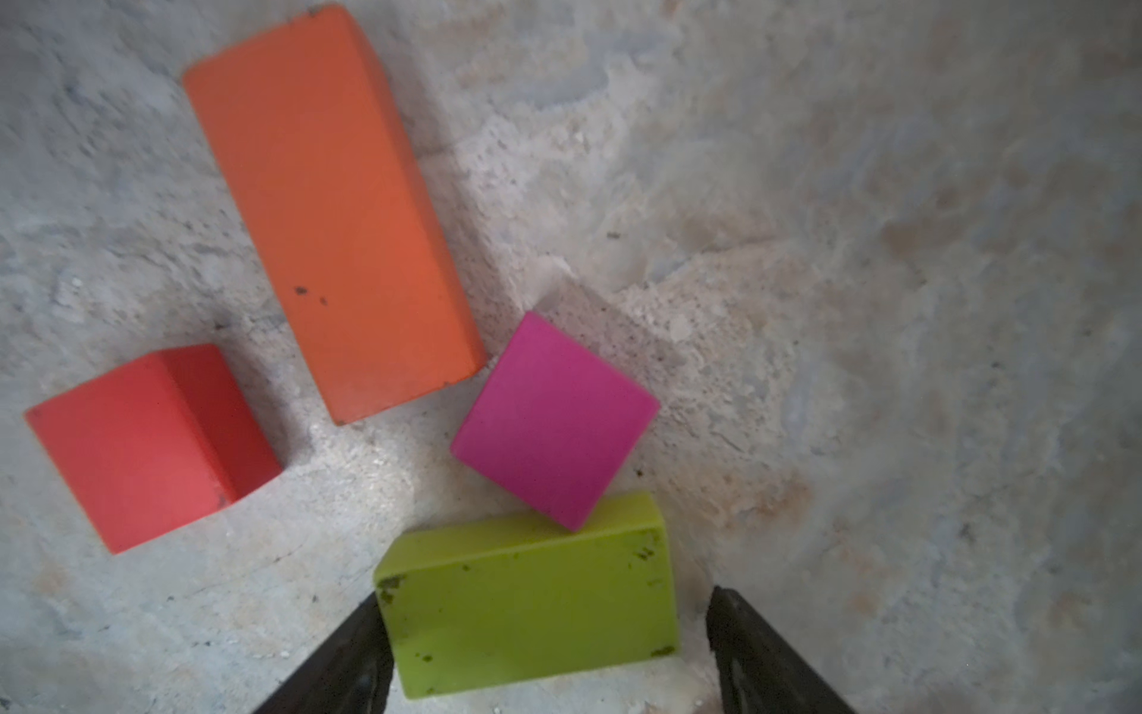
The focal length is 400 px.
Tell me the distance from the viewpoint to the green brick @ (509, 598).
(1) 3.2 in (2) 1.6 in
(1) 3.2 in
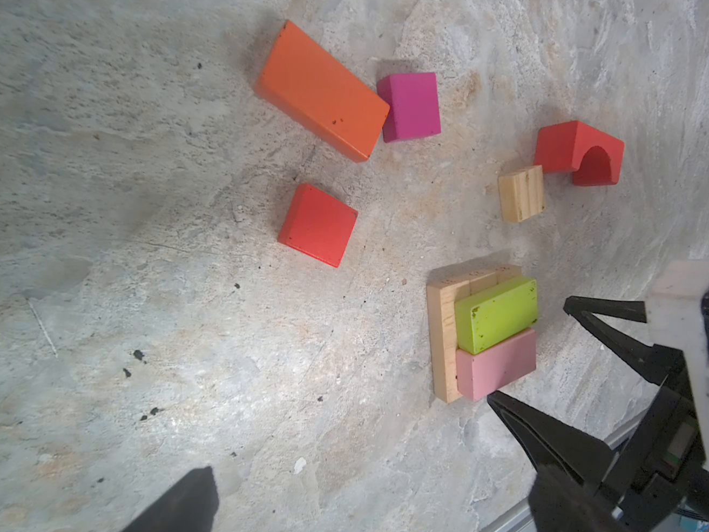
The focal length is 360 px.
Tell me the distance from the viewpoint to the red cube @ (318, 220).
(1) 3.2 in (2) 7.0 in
(2) 7.0 in
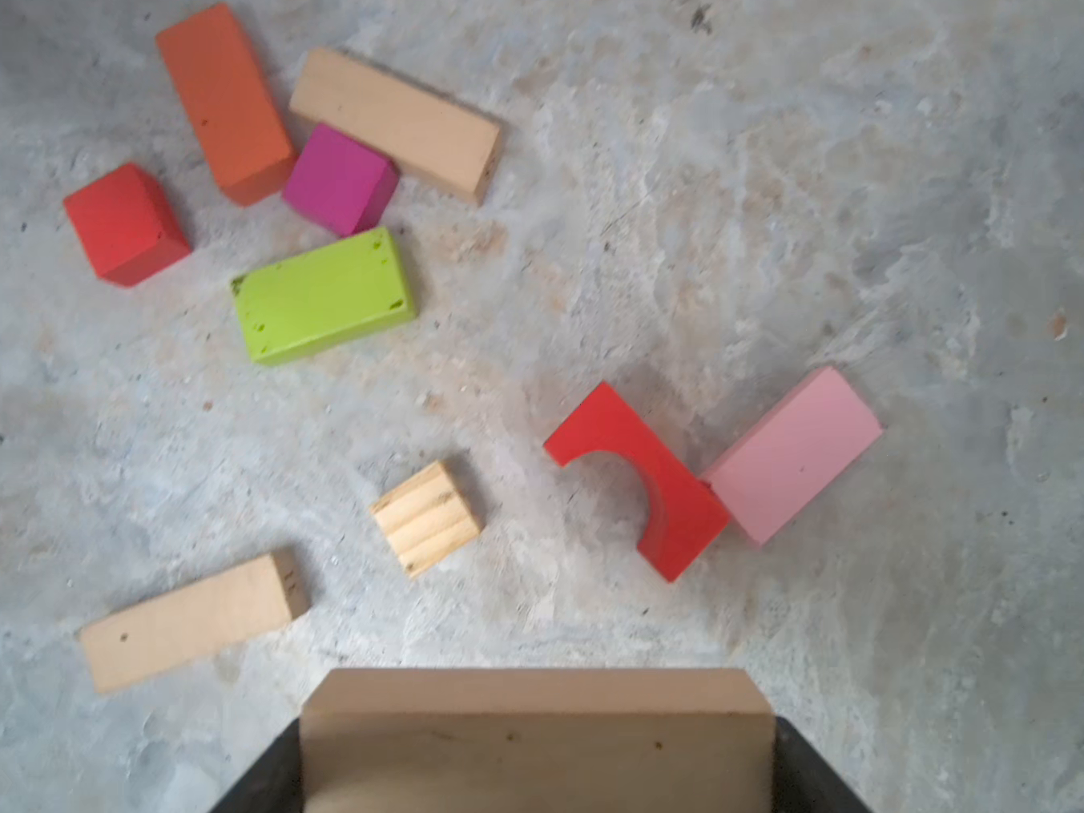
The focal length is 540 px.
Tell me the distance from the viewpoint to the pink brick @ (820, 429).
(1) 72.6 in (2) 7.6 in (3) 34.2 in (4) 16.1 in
(2) 7.6 in
